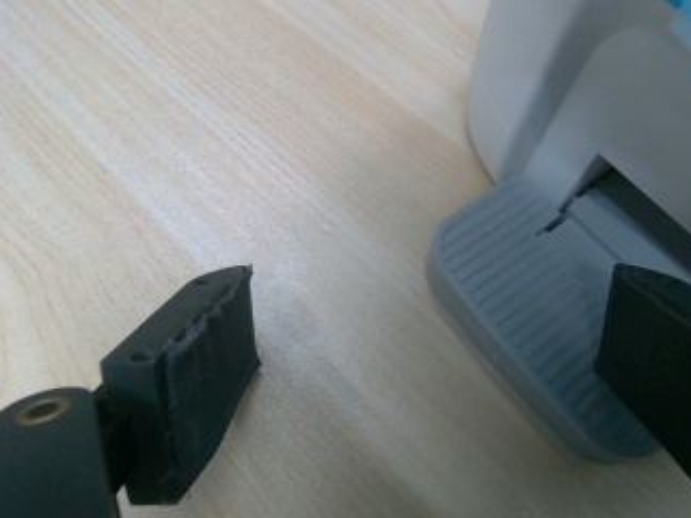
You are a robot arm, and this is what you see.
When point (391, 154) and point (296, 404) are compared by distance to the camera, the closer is point (296, 404).
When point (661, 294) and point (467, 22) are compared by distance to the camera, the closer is point (661, 294).
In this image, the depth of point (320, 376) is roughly 4.2 inches.
